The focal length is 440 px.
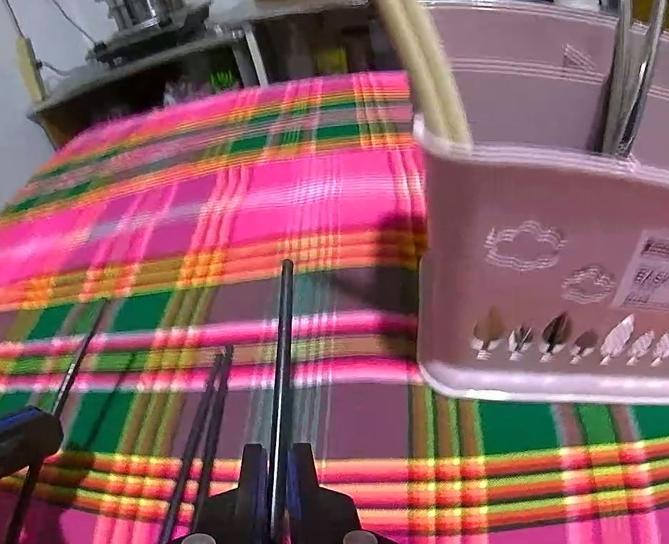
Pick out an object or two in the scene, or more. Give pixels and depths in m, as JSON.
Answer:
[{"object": "plaid woven tablecloth", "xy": [558, 533], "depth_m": 0.127}, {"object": "pink ribbed plastic utensil holder", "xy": [579, 271], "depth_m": 0.129}]

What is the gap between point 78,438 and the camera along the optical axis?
18.4 centimetres

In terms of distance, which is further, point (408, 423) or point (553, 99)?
point (408, 423)

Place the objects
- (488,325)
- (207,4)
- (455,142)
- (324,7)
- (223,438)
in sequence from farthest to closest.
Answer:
1. (207,4)
2. (324,7)
3. (223,438)
4. (488,325)
5. (455,142)

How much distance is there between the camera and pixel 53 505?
156 millimetres

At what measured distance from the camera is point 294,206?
0.30 meters

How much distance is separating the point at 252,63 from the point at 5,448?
118.6 centimetres

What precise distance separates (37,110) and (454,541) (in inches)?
59.30

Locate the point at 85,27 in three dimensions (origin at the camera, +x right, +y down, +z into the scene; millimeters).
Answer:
(-897, -1012, 1301)

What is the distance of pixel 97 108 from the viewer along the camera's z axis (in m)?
1.29

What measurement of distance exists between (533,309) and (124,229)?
29.9 cm

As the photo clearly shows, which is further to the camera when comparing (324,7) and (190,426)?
(324,7)

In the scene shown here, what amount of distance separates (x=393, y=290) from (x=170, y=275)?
0.462 feet

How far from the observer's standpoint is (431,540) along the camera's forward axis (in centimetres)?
13.4

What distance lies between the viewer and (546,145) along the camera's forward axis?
146 millimetres

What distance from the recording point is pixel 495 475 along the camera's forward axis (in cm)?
14.9

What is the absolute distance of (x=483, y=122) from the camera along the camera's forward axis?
0.14m

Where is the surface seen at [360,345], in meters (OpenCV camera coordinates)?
(0.013, 0.034, 0.204)
